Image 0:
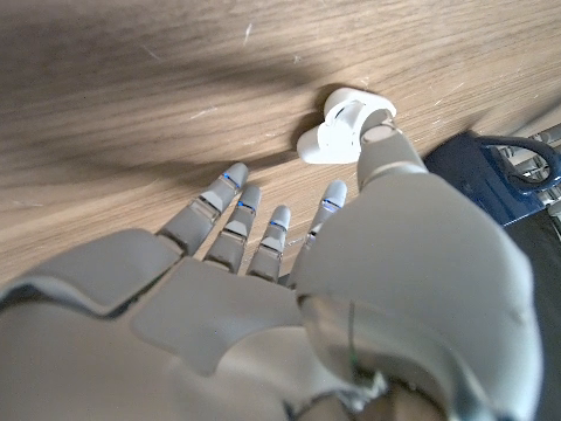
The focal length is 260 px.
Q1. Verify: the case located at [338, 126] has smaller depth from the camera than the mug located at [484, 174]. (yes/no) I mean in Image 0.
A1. yes

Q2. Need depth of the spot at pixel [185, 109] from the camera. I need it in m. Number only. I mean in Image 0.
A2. 0.133

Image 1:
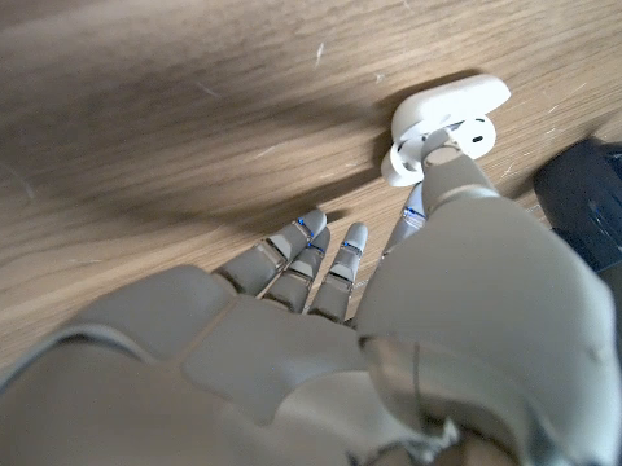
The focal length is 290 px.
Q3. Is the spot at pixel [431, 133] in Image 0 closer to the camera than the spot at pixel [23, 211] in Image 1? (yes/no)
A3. no

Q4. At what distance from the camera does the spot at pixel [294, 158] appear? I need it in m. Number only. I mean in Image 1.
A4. 0.140

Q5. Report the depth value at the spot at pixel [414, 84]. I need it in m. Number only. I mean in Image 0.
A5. 0.193

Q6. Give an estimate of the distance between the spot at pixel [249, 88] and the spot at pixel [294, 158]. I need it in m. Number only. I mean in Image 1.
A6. 0.040

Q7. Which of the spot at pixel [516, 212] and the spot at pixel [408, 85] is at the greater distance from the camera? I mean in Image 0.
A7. spot at pixel [516, 212]

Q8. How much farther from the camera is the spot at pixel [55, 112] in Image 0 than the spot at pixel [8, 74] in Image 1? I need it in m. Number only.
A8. 0.022

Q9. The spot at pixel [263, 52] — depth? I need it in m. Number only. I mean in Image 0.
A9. 0.124

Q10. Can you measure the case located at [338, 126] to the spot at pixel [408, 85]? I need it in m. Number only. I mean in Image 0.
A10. 0.071

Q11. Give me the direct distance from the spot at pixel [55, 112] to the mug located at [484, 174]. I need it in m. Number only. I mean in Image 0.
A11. 0.364

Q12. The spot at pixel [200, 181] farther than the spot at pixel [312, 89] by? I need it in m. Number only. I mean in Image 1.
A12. 0.022

